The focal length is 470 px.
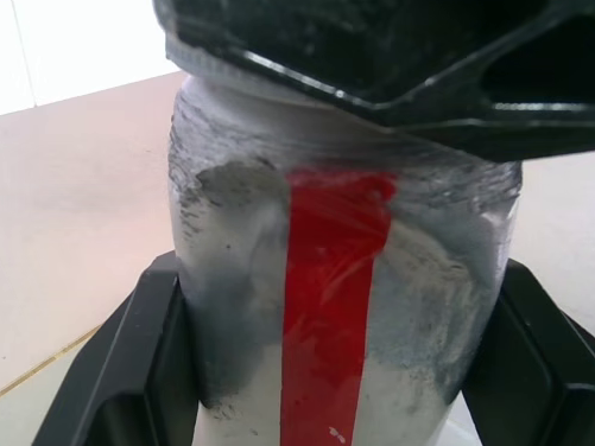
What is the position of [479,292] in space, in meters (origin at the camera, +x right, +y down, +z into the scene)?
(0.025, 0.009, 0.064)

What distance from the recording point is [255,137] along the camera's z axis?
0.181 ft

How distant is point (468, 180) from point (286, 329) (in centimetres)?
3.0

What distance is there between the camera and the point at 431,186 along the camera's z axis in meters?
0.056

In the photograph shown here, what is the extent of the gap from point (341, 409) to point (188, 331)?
0.086 ft

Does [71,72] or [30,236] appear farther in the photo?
[71,72]

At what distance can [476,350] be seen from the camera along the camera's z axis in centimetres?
7.3

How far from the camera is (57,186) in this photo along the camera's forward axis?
0.380 metres

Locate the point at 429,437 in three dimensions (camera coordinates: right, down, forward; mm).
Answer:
(22, 37, 79)

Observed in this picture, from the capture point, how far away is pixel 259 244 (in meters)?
0.059

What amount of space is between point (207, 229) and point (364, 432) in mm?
40

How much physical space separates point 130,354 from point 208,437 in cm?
3.2

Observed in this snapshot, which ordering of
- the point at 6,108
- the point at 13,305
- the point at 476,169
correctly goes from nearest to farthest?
the point at 476,169
the point at 13,305
the point at 6,108

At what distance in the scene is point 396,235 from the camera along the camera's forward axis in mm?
57

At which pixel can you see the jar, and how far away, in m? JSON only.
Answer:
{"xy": [336, 336], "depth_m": 0.062}

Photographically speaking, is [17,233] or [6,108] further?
[6,108]

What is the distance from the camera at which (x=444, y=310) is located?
63mm

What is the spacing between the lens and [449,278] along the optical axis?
2.39 inches
